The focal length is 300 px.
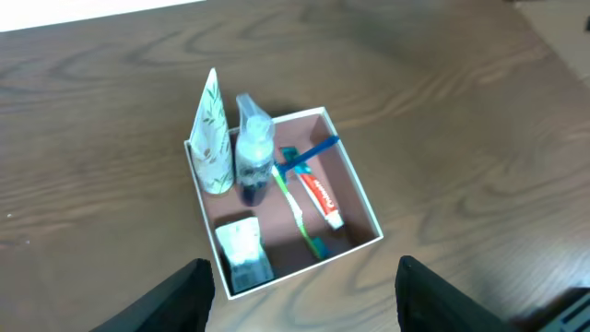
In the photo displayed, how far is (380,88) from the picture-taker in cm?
56.2

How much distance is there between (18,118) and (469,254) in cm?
70.9

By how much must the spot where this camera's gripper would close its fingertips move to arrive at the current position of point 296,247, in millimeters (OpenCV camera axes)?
(0, 81, 331)

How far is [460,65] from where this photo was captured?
621 millimetres

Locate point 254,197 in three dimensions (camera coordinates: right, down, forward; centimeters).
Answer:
(-5.7, 4.2, 40.4)

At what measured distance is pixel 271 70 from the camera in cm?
53.7

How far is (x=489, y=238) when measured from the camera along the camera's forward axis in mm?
484

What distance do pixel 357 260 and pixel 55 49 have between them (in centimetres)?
58.5

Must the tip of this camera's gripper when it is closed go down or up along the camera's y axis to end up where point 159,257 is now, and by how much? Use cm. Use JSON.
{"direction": "down", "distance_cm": 8.7}

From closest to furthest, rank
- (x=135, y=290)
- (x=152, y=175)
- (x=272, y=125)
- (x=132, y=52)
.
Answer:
(x=272, y=125) → (x=135, y=290) → (x=152, y=175) → (x=132, y=52)

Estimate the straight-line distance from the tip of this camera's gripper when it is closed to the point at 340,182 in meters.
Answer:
0.33

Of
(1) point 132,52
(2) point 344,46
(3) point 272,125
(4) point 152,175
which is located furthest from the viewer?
(2) point 344,46

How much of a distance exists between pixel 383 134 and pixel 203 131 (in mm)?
343

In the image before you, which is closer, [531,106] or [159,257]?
[159,257]

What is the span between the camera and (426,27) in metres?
0.65

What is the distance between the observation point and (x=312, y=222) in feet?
1.45

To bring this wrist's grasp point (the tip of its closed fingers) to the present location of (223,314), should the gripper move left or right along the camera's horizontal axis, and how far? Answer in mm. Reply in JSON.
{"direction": "left", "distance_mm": 93}

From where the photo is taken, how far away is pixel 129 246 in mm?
393

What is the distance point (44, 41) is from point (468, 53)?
0.80m

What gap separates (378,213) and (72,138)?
0.47m

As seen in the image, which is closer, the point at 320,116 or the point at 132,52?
the point at 320,116

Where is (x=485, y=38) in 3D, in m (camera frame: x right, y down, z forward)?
(0.423, -0.289, 0.667)

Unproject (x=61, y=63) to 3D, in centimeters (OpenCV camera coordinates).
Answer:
(-37.9, -16.6, 47.5)

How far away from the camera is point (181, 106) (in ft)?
1.58

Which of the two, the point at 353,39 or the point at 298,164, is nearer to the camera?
the point at 298,164

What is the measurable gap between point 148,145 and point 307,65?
30.6 cm

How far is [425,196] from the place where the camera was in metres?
0.49
